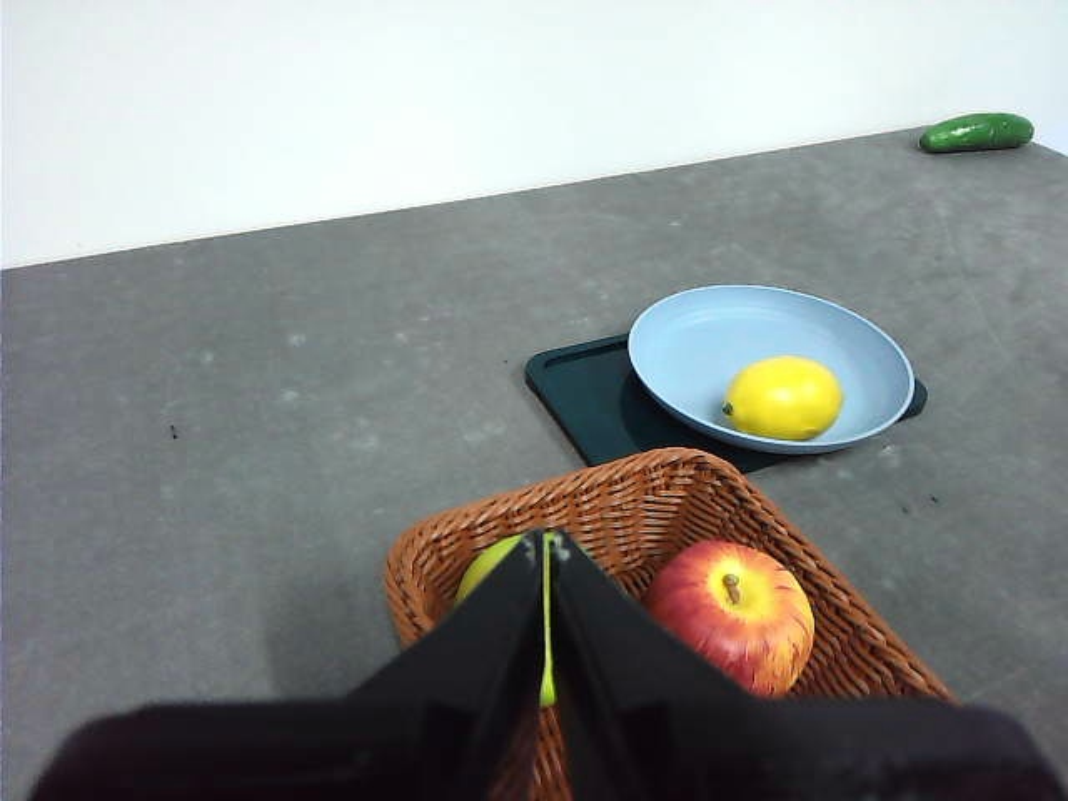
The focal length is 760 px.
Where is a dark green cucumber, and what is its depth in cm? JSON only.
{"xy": [977, 132], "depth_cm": 94.7}
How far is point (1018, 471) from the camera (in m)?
0.512
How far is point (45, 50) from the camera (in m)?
0.590
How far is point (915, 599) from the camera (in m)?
0.427
